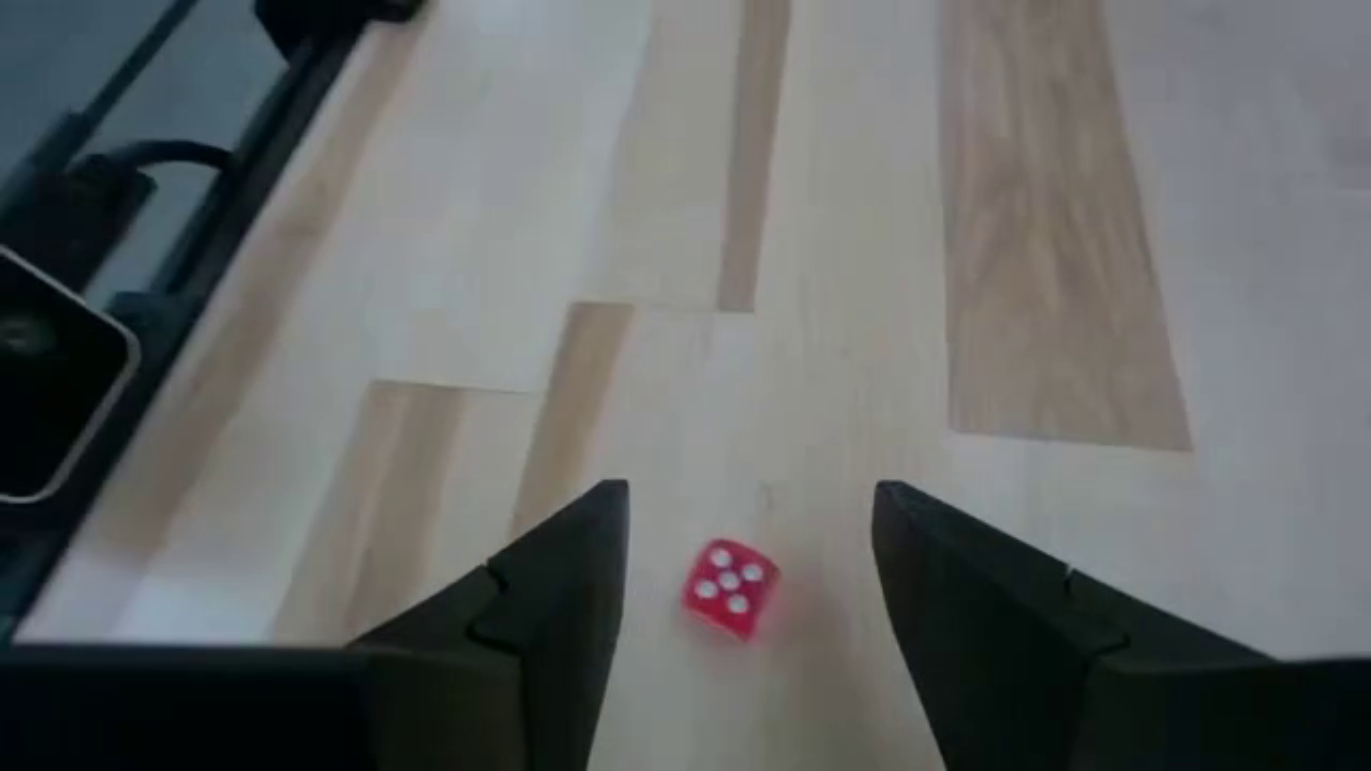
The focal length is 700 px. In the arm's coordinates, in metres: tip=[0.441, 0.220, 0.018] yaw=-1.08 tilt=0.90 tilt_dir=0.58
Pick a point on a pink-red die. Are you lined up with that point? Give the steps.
Pink-red die: at (731, 581)
Where the gripper would land, going straight down: (759, 561)
Error right in the picture ~ -0.005 m
Error up in the picture ~ -0.004 m
Picture right, in the arm's axes = (cos(yaw), sin(yaw)) = (cos(-1.08), sin(-1.08)) = (0.471, -0.882)
Picture up, in the arm's axes = (-sin(yaw), cos(yaw)) = (0.882, 0.471)
Move = error right * picture right + error up * picture up = -0.005 * (0.471, -0.882) + (-0.004) * (0.882, 0.471) = (-0.006, 0.003) m
New position = tip + move = (0.441, 0.220) + (-0.006, 0.003) = (0.435, 0.223) m
Distance to move = sqrt((-0.006)**2 + 0.003**2) = 0.007 m
Lined up (within 0.02 m)? 0.007 < 0.02, so yes
